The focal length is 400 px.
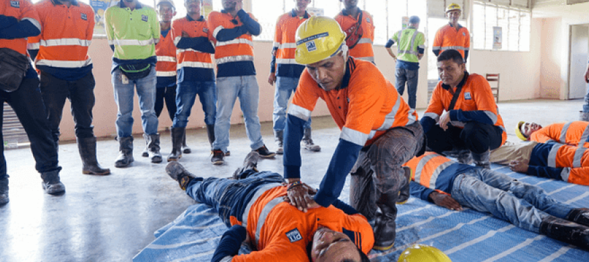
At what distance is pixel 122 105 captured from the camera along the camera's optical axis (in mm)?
4193

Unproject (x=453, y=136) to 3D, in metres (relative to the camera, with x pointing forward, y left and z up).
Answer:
(3.37, -1.34, -0.04)

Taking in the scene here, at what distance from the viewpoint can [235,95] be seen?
4277mm

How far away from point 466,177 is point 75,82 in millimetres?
3254

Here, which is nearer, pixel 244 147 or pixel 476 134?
pixel 476 134

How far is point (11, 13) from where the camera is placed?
115 inches

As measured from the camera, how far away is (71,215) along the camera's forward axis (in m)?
2.72

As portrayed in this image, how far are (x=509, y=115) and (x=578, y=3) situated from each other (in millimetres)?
5796

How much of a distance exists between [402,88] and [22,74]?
19.0 ft

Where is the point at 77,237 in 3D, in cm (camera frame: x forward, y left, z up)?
(235, 125, -61)

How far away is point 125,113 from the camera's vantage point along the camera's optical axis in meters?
4.23

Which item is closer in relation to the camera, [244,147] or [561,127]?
[561,127]

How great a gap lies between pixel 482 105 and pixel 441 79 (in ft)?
1.30

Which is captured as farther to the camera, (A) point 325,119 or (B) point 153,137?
(A) point 325,119

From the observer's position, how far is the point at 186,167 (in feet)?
13.2

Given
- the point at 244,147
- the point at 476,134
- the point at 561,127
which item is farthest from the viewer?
the point at 244,147

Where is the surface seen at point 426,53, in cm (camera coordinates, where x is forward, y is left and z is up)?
(1016, -336, 197)

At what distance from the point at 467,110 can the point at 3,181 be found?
11.8ft

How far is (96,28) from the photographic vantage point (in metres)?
6.09

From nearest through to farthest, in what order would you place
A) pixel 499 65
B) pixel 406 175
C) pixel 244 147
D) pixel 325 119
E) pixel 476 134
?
pixel 406 175 < pixel 476 134 < pixel 244 147 < pixel 325 119 < pixel 499 65

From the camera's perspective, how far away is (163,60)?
16.8ft

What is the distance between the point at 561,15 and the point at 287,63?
1156 centimetres

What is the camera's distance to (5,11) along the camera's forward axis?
9.51ft
